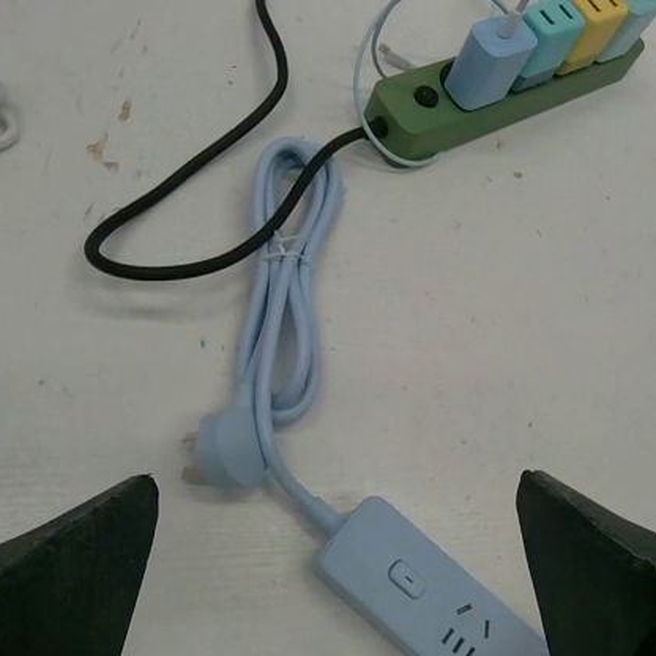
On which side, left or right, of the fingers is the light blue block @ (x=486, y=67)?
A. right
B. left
A. right
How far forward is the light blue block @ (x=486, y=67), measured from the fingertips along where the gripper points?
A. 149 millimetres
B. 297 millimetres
B. 297 millimetres
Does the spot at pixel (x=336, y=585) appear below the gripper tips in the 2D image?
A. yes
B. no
A. yes
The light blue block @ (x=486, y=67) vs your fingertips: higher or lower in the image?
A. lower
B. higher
B. higher
